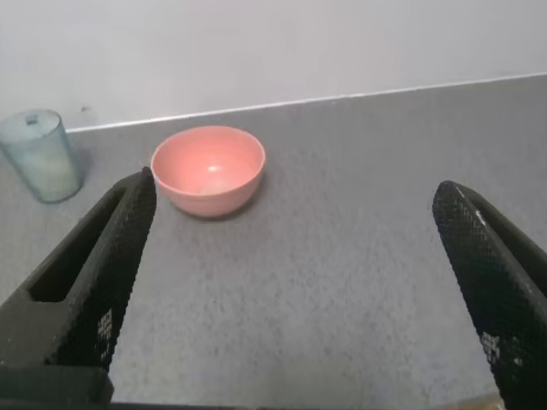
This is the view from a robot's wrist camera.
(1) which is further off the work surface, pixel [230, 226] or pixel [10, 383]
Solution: pixel [10, 383]
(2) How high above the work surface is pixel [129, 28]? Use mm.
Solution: 163
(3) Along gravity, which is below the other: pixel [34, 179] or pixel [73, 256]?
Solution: pixel [34, 179]
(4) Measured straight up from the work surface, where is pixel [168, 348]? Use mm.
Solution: 0
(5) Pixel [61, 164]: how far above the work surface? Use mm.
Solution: 61
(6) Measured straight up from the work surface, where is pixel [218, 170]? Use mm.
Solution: 19
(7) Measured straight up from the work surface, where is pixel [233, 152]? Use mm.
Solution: 42
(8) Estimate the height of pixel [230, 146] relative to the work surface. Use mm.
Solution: 49
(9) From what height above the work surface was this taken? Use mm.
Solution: 374
